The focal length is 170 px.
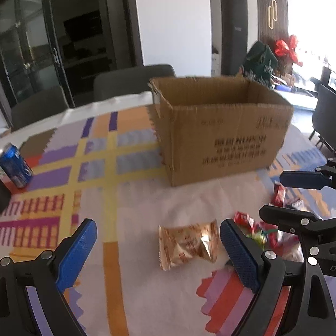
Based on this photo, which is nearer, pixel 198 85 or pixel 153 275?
pixel 153 275

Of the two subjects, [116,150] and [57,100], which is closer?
[116,150]

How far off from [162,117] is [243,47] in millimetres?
3147

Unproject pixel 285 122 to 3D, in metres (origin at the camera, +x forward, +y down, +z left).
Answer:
(0.231, -0.080, -0.205)

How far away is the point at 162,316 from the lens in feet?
0.483

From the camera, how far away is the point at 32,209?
26.2 cm

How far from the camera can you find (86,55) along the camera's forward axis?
248.2 cm

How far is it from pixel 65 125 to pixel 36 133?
155mm

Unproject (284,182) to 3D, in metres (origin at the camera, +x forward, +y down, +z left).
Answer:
(0.154, 0.015, -0.130)

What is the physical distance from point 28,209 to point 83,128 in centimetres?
31.0

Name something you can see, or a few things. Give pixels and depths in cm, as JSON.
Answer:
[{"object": "open cardboard box", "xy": [219, 131], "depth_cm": 22.3}, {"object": "blue soda can", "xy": [15, 165], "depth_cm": 26.6}, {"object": "gold snack packet", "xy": [187, 243], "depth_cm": 19.1}]

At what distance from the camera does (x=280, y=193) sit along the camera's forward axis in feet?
0.828

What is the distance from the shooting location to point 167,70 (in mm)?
658

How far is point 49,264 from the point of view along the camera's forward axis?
0.182 feet

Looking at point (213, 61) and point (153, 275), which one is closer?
point (153, 275)

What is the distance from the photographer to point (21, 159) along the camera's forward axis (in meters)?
0.288

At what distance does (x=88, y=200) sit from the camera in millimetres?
281

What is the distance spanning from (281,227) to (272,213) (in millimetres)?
15
